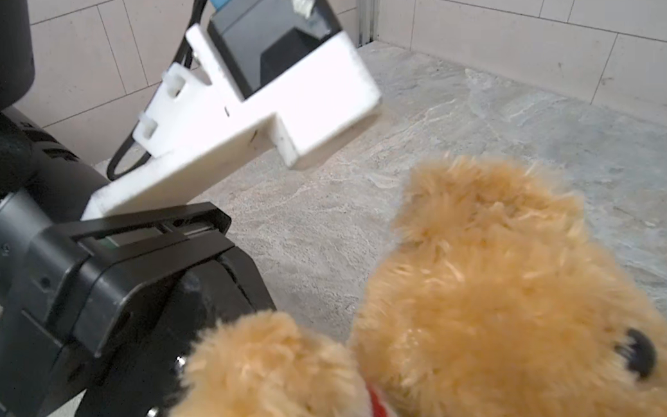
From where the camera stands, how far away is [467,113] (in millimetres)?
625

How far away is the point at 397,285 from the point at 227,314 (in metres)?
0.06

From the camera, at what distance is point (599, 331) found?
136mm

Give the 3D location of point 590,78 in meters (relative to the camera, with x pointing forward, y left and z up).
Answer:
(0.651, -0.324, 0.156)

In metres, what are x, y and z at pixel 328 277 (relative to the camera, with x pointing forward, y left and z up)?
(0.407, 0.009, -0.062)

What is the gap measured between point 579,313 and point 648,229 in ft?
1.24

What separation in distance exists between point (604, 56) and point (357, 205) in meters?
0.38

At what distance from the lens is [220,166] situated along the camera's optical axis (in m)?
0.13

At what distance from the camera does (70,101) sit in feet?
1.91

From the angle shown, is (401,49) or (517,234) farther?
(401,49)

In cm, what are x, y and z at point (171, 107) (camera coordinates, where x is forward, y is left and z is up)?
(12.8, 5.0, 2.9)

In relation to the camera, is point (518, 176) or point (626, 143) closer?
point (518, 176)

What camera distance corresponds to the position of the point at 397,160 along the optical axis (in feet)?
1.79

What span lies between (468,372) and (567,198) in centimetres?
8.3

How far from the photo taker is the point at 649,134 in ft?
1.87

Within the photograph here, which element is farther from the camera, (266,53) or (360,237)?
(360,237)

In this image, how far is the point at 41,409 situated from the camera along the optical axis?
0.328ft

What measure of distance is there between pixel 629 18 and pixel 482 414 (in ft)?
2.02

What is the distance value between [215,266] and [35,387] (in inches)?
2.23

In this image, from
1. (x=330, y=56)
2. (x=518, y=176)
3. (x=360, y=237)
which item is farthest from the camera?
(x=360, y=237)

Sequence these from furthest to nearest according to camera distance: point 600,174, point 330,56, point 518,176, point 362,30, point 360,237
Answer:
point 362,30 > point 600,174 > point 360,237 > point 518,176 > point 330,56

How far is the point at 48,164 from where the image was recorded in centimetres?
13.1

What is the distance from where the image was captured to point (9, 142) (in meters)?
0.12
